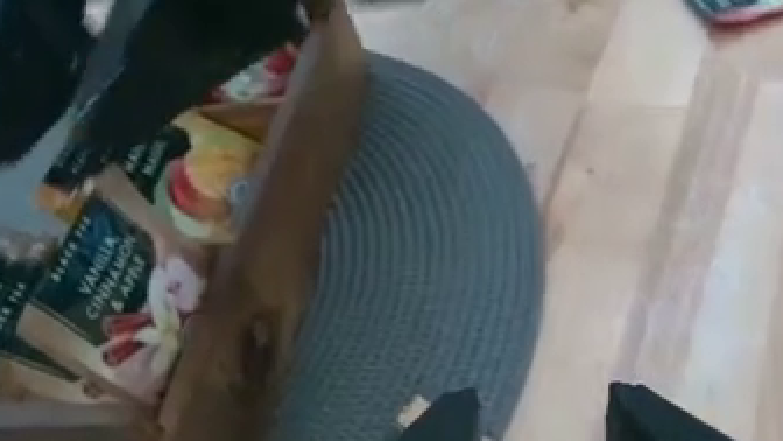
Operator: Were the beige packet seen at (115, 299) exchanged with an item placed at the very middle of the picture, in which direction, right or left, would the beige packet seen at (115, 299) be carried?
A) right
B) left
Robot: A)
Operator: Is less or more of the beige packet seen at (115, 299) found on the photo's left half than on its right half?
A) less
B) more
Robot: B)
